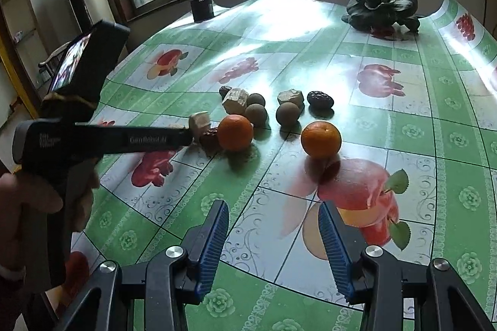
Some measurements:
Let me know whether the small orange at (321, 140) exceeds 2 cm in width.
yes

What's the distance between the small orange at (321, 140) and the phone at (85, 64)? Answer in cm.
18.4 cm

